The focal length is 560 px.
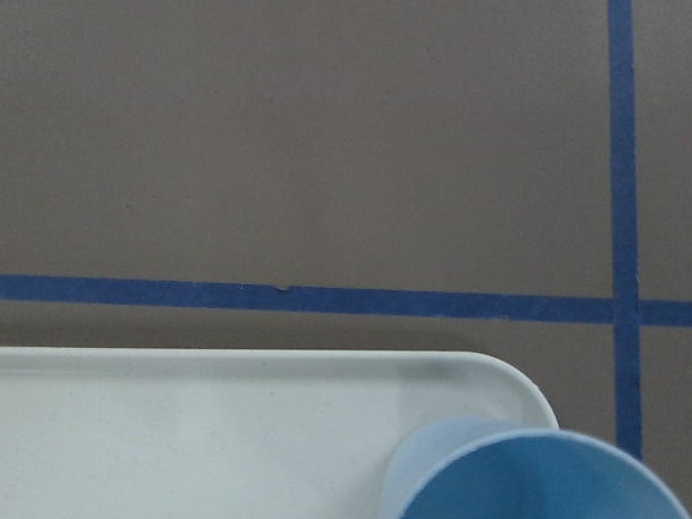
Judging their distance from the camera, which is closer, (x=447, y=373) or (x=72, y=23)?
(x=447, y=373)

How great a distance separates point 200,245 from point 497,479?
0.463 feet

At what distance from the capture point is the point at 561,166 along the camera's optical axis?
8.85 inches

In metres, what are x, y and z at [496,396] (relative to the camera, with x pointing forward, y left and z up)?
(0.207, -0.055, -0.050)

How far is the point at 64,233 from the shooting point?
0.218 m

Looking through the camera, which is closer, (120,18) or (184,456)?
(184,456)

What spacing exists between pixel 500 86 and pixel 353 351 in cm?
12.2

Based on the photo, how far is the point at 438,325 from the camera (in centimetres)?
21.7

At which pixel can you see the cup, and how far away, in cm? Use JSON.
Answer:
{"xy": [538, 491], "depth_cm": 19.4}

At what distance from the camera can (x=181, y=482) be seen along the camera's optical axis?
206 millimetres

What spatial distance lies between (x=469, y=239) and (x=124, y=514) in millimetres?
166

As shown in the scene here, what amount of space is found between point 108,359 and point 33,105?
0.108m

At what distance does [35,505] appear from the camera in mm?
204

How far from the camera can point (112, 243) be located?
218mm

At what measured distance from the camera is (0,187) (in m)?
0.220

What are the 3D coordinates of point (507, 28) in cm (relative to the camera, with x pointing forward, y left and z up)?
(23.1, -6.7, 9.5)

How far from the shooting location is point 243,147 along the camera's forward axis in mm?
223
